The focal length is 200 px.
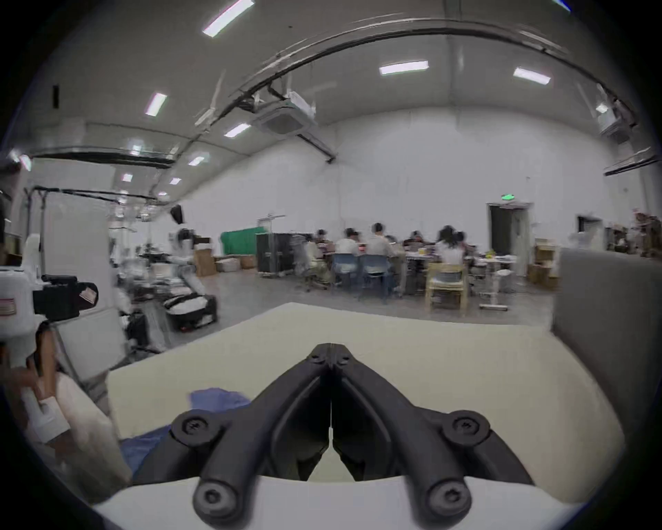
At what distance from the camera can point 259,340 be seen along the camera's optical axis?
3.238ft

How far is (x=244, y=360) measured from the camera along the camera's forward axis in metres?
0.781

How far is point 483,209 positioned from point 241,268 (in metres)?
8.821

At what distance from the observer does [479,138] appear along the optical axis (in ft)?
13.184

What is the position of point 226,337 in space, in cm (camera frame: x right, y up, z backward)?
(-60.7, -41.7, -99.4)

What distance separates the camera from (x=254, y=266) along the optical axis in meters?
7.936

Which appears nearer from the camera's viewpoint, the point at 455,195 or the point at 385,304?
the point at 385,304

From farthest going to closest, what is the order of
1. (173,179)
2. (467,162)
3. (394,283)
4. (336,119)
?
(173,179)
(336,119)
(467,162)
(394,283)

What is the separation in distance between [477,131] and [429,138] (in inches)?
65.81

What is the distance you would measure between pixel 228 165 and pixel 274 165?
10.320ft

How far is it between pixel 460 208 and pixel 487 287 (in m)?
2.770

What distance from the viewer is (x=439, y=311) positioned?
2.544 m

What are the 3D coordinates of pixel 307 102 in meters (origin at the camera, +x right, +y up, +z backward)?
(-0.710, 5.021, -4.689)

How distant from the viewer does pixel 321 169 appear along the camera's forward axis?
6.631 metres

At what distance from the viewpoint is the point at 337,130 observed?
20.097ft

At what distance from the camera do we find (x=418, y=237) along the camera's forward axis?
439.2cm

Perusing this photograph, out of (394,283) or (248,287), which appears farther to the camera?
(248,287)

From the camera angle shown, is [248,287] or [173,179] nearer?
[248,287]

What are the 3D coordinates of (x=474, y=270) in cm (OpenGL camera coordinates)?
(254.1, -8.5, -286.7)

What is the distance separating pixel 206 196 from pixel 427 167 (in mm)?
12007

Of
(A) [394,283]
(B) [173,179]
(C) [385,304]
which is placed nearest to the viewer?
(C) [385,304]

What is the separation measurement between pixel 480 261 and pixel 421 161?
405.7 cm

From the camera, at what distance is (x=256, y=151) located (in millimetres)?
7896
